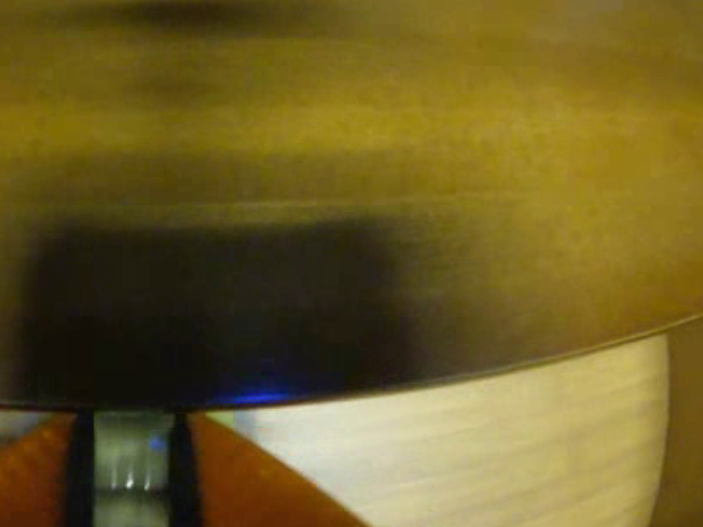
What is the distance between the camera and point [415, 192]? No need to be exact. Write numbers in words.
Nine centimetres
What's the z-distance of point [510, 393] from the camera? No need to be exact. Write numbers in words.
Ten centimetres
Estimate depth: point [343, 364]. No need to be exact. Write numbers in words.
Eight centimetres
Which one is more in the foreground, point [573, 94] or the brown wooden countertop at [261, 94]?
The brown wooden countertop at [261, 94]
how far between point [415, 192] and the brown wooden countertop at [261, 94]
No need to be exact. Write numbers in words.
Three centimetres
